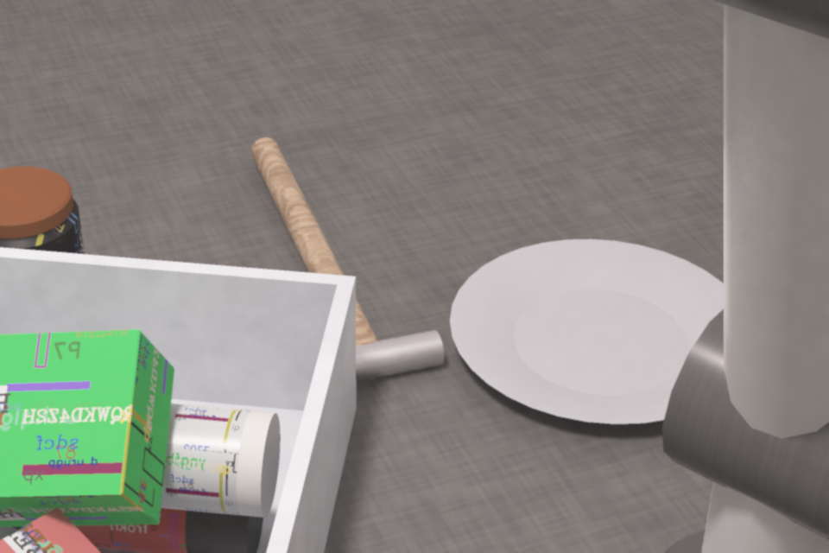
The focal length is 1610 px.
3D distance between the point at (704, 461) and the point at (574, 373):
1 ft
lens-to-hammer at (325, 261) distance:
4 ft
distance from camera to the plate at (585, 327):
4 ft
depth of the point at (574, 373):
4 ft
nearer item, the point at (498, 78) vs the point at (401, 431):
the point at (401, 431)
the point at (401, 431) ↔ the point at (3, 255) distance:
1 ft
nearest to cam (the point at (704, 461)|the point at (262, 34)):
the point at (704, 461)
the point at (3, 255) camera distance:
4 ft
